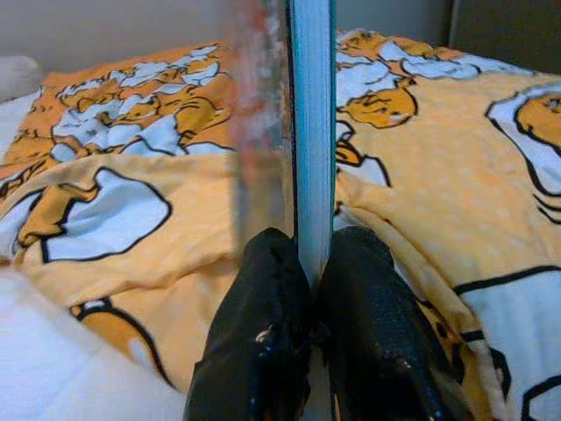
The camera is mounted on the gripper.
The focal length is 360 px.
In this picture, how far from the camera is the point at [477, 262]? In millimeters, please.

That's 276 millimeters.

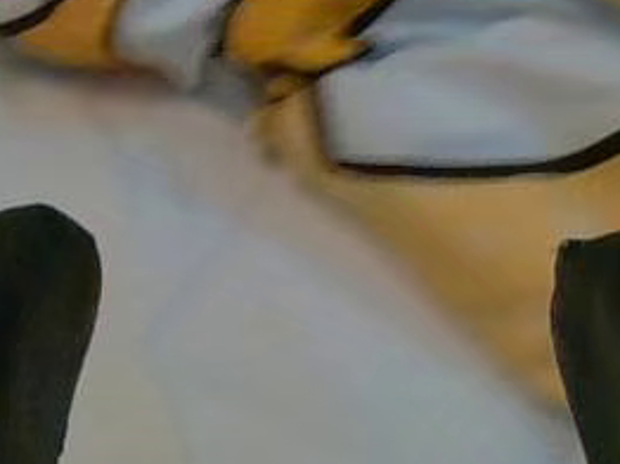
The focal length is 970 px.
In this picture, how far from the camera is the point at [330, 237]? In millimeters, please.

That's 310 millimeters.

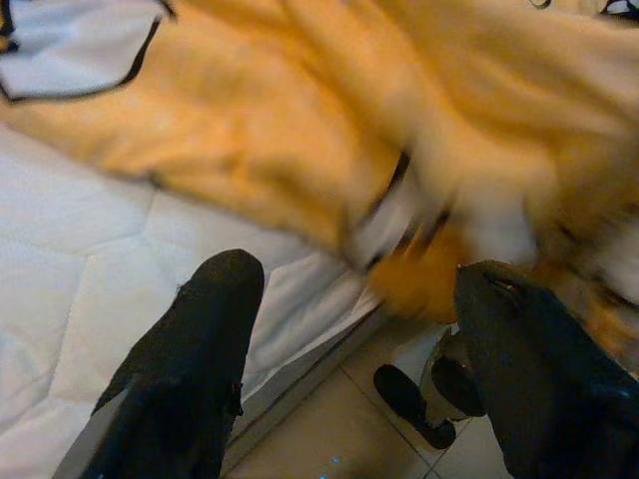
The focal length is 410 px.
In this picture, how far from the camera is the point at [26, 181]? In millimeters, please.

That's 256 millimeters.

